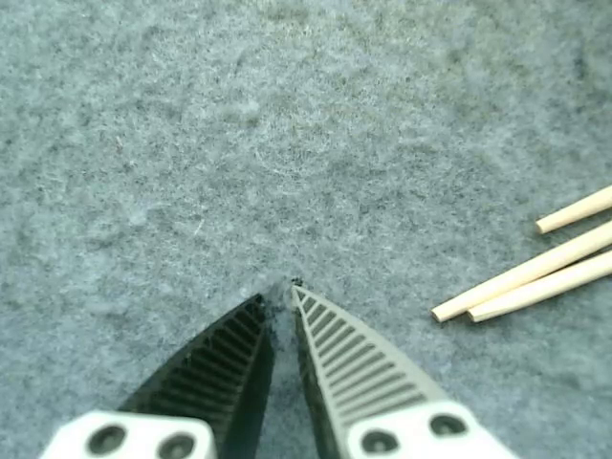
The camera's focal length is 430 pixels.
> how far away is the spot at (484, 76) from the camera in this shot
13.4 cm
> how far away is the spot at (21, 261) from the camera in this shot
14.1 cm
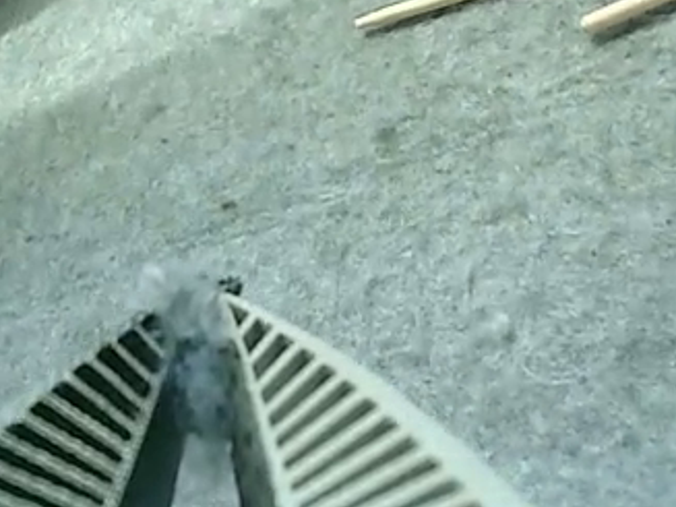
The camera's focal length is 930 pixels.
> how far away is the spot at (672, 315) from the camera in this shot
24.2 cm
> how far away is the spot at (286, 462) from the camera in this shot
9.7 cm
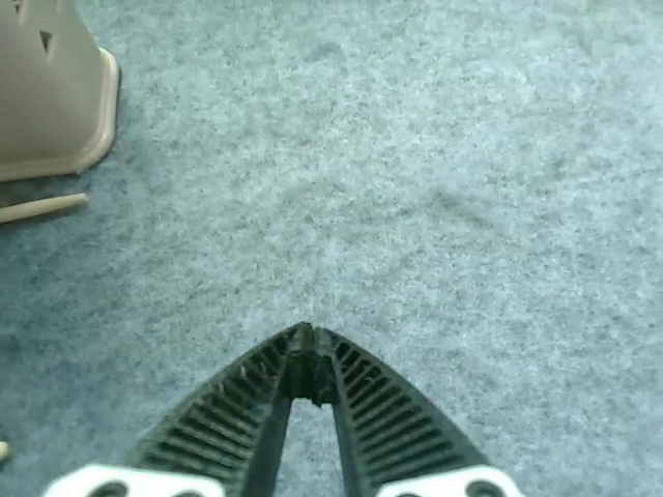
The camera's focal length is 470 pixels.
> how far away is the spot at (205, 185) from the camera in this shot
19.2 cm
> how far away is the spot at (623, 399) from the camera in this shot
15.3 cm
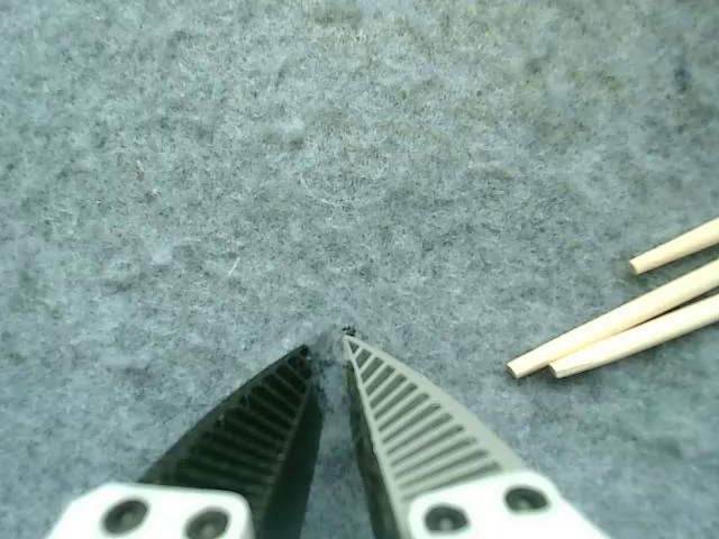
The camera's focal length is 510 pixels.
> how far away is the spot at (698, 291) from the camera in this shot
12.3 cm
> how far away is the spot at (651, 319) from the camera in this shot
12.6 cm
